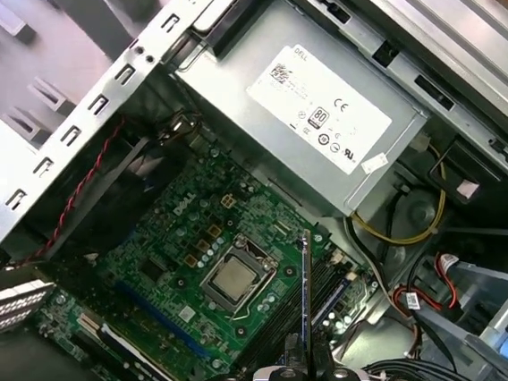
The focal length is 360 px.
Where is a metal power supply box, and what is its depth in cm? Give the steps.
Pixel: (333, 122)
Endpoints: (232, 48), (383, 173)
Apparent size = √((383 - 232)² + (173 - 48)²) = 196 px
True size ≈ 11.6 cm
Depth = focal length · true size / apparent size = 360 · 11.6 / 196 = 21.3 cm
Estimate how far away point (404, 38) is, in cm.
19.8
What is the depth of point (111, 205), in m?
0.233
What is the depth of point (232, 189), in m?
0.348
